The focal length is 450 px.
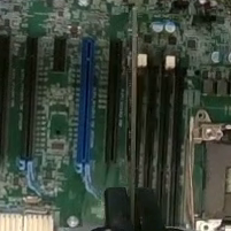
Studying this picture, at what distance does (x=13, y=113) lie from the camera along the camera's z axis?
0.334m

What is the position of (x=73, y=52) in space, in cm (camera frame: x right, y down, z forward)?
(-3.2, -4.7, 33.5)

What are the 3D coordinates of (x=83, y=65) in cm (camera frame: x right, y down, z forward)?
(-2.4, -3.6, 32.8)

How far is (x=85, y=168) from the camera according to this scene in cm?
32.8

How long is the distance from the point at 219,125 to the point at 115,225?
0.237 m

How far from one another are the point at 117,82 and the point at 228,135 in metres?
0.093

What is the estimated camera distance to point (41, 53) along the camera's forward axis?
1.093 feet

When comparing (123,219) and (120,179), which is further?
(120,179)

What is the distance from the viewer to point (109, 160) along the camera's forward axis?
1.109 feet

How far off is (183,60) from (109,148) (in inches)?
3.39

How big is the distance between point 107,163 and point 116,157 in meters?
0.012

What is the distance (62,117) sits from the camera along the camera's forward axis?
1.112ft

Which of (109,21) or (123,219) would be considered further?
(109,21)

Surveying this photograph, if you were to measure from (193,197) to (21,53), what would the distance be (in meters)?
0.167

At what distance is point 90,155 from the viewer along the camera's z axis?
13.39 inches

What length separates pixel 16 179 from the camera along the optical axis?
0.339 meters

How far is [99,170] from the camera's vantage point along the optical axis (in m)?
0.344

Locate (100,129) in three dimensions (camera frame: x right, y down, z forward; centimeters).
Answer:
(-1.1, 1.0, 34.1)

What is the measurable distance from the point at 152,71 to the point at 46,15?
0.089 meters

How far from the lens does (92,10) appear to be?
0.334 m
